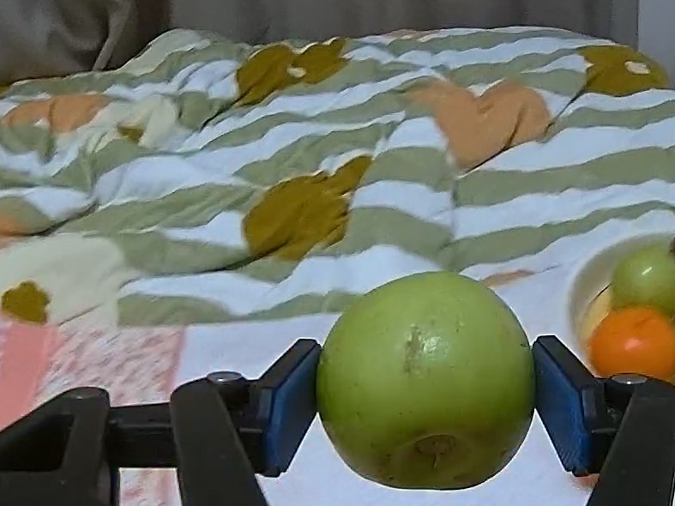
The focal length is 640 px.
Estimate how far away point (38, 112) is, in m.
0.964
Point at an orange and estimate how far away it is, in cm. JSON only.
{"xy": [633, 339], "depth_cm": 36.8}
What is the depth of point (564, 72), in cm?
113.9
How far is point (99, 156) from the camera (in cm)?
90.6
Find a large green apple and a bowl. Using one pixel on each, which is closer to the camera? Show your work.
Large green apple: pixel (424, 374), depth ≈ 12.5 cm
Bowl: pixel (590, 277), depth ≈ 44.6 cm
Compare the depths: 12.5 < 44.6
Answer: large green apple
